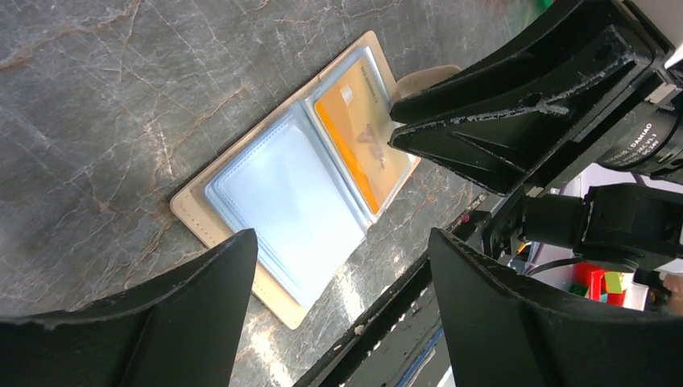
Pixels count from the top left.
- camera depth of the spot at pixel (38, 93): 11.5 cm.
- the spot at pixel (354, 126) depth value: 20.9 cm.
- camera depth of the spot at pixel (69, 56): 12.0 cm.
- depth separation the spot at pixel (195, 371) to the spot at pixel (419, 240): 20.6 cm.
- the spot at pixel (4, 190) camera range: 11.3 cm.
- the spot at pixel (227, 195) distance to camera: 15.8 cm.
